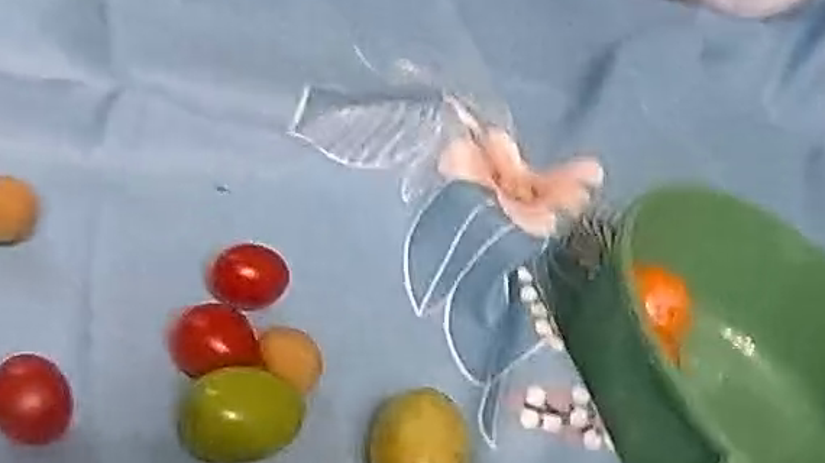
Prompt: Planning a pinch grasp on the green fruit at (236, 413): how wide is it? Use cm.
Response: 4.2

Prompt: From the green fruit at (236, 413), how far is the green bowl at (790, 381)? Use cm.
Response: 32.4

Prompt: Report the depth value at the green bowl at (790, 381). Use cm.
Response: 45.4

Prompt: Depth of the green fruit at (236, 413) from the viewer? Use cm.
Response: 28.1

